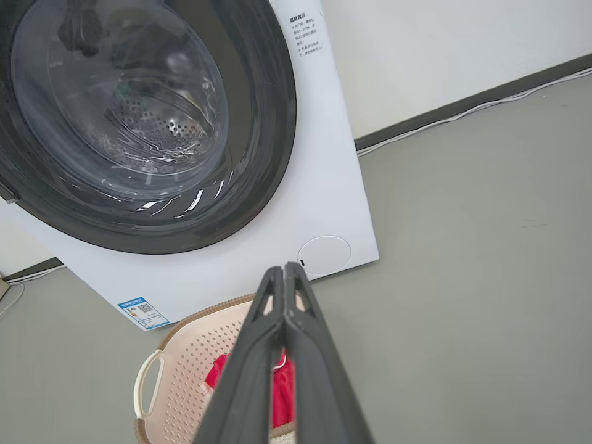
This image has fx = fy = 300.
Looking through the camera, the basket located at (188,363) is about 57 centimeters away.
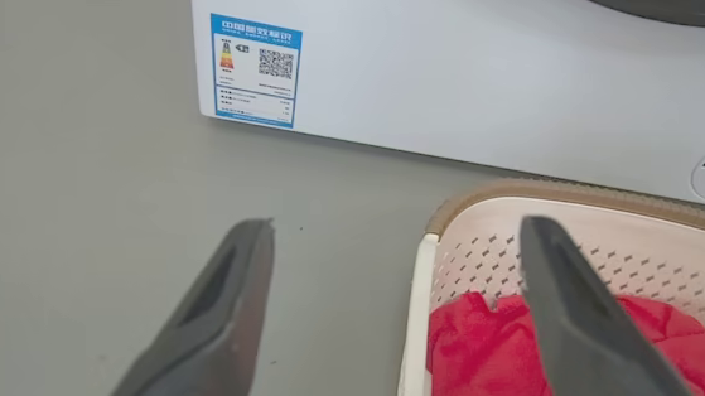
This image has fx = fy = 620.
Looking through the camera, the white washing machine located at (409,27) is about 49 centimeters away.
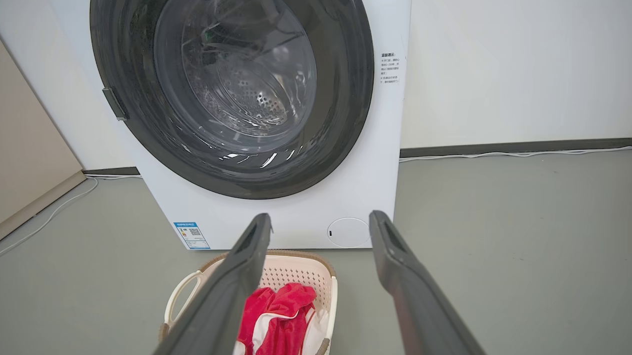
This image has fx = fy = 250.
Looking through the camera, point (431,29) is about 94 centimeters away.
